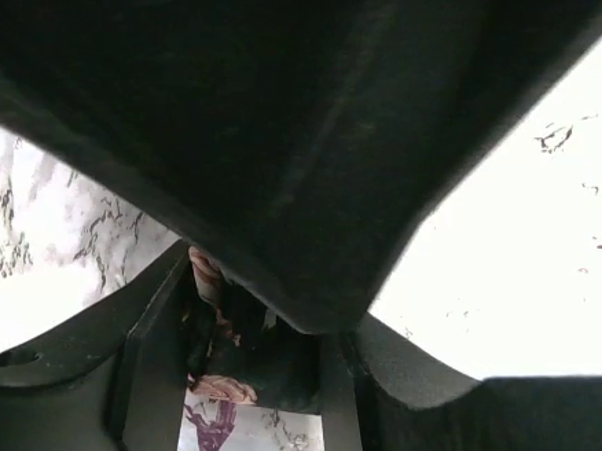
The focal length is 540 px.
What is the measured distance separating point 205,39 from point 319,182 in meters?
0.022

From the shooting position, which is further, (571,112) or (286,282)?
(571,112)

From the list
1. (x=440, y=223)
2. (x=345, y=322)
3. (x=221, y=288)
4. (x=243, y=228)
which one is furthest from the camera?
(x=440, y=223)

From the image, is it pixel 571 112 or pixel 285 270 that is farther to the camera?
pixel 571 112

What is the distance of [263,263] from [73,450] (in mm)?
32

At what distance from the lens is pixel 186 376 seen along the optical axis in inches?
5.19

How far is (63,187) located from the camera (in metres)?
0.145

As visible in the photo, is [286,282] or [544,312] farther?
[544,312]

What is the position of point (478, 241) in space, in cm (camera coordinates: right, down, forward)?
(5.4, 0.5, 16.4)

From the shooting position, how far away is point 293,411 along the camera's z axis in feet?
0.484

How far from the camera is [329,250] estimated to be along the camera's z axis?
0.074 m

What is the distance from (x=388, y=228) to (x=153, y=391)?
0.178 ft

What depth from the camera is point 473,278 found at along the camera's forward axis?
165 mm

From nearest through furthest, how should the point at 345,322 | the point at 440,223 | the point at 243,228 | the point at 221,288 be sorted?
1. the point at 243,228
2. the point at 345,322
3. the point at 221,288
4. the point at 440,223

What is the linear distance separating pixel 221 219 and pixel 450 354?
122mm

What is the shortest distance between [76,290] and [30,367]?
0.271 ft

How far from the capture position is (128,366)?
8.1 cm

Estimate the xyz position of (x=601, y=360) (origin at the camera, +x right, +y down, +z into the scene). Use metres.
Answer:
(0.095, 0.043, 0.174)

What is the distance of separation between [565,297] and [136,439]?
0.450ft

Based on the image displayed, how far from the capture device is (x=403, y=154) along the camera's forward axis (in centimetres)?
6.2

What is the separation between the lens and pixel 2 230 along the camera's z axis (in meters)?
0.143

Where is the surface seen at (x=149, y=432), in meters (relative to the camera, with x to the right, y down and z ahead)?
(-0.028, 0.037, 0.097)

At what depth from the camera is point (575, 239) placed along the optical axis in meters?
0.169
